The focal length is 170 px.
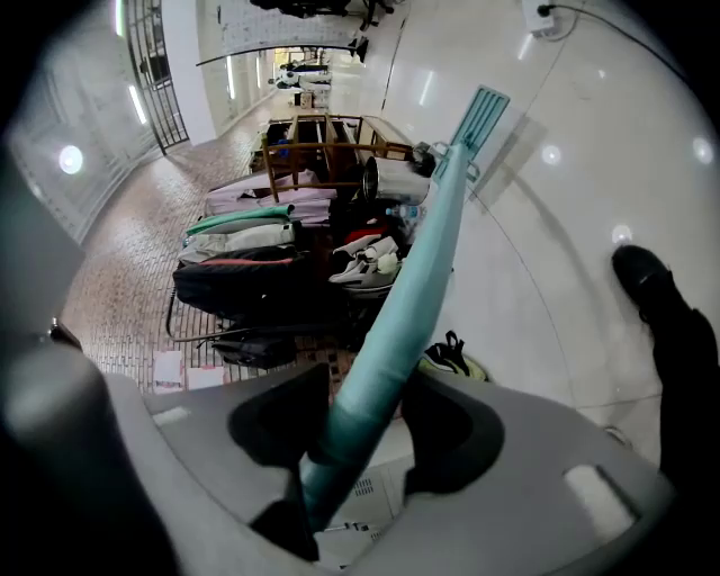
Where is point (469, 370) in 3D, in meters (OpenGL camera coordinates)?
(0.439, -0.346, -0.580)

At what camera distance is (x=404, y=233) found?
3.546 ft

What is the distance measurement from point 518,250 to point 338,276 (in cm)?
70.0

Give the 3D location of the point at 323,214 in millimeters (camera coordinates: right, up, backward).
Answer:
(-280, 524, -1179)

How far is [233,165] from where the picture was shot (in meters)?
1.70

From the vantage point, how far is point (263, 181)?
2.945ft

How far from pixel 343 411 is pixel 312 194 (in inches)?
48.46

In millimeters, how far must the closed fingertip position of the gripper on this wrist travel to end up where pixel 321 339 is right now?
952

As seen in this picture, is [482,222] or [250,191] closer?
[482,222]

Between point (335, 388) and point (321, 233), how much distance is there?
42.96 inches

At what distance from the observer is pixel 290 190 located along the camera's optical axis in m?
1.02

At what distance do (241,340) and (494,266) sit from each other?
107.7 centimetres

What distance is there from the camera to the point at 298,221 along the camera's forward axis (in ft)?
3.62

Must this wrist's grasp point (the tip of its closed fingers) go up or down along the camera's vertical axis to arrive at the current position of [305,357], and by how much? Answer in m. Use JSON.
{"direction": "down", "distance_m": 0.367}

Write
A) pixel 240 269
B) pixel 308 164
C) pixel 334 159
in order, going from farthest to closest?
1. pixel 308 164
2. pixel 334 159
3. pixel 240 269

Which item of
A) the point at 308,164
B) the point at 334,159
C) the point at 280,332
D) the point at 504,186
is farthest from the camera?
the point at 308,164

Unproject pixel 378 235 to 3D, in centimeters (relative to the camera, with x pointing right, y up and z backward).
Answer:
(8.9, 26.1, -86.5)

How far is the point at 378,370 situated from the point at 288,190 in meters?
1.27

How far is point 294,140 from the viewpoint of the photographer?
2.069ft

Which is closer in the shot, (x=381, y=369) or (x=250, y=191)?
(x=381, y=369)

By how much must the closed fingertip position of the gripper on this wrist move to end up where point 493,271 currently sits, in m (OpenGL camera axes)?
(0.476, 0.103, -0.410)

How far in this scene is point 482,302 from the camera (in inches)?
22.86

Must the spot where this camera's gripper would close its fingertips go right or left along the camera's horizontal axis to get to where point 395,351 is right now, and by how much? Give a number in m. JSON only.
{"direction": "right", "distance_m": 0.025}

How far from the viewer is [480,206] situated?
0.52 meters

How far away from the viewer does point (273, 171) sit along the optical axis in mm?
1066

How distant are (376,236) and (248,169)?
6.953 feet

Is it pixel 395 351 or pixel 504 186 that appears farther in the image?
pixel 504 186
